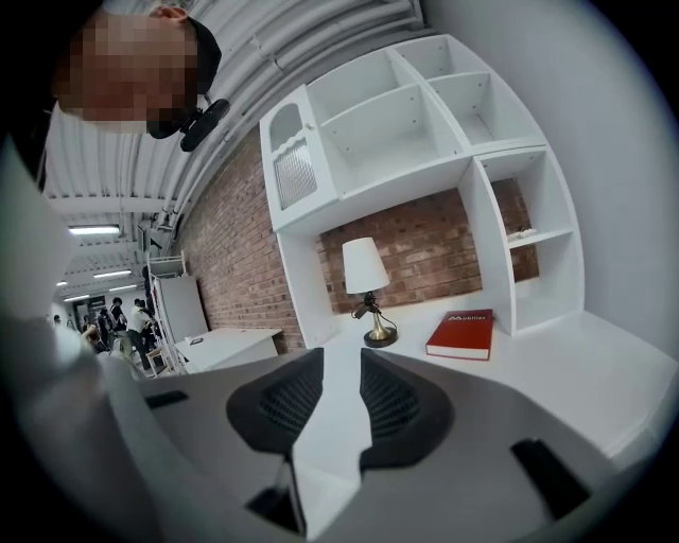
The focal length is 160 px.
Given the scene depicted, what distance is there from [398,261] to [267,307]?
101.9 centimetres

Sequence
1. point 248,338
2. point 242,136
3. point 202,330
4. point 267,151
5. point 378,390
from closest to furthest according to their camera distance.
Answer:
point 378,390, point 267,151, point 248,338, point 242,136, point 202,330

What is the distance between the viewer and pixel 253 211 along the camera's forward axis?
1164 mm

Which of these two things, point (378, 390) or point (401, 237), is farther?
point (401, 237)

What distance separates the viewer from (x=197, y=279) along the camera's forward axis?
6.382ft

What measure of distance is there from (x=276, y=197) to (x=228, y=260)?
1211 mm

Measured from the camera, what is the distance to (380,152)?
0.64 metres

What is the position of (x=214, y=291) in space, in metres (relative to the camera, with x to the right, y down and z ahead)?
(-1.547, 0.294, 1.660)

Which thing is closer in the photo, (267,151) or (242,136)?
(267,151)

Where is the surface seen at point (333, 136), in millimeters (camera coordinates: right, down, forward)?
(-32, -539, 554)

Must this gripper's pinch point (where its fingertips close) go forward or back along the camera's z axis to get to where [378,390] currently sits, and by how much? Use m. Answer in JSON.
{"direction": "back", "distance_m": 0.025}

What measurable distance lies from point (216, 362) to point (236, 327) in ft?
3.03

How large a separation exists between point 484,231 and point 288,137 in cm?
81.5

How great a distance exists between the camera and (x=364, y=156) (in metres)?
0.68

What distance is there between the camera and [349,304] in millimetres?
861

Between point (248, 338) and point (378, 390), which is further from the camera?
point (248, 338)

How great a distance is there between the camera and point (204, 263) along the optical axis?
1753 mm

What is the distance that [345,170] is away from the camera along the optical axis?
626 millimetres

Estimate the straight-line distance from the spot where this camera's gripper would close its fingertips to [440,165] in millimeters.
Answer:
515

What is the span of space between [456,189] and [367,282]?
583mm

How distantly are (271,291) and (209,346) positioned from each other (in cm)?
70.0

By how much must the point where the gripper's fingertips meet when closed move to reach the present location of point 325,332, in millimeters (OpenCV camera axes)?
(-70, 257, 622)

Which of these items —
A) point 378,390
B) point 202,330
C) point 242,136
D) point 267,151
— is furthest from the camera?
point 202,330

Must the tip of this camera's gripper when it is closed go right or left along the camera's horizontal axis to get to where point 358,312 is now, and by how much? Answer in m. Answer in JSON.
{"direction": "right", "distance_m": 0.067}

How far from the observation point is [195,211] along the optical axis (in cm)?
184.7

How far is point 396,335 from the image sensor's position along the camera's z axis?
1.776 ft

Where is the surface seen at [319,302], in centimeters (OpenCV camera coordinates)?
(-10.3, 17.0, 75.0)
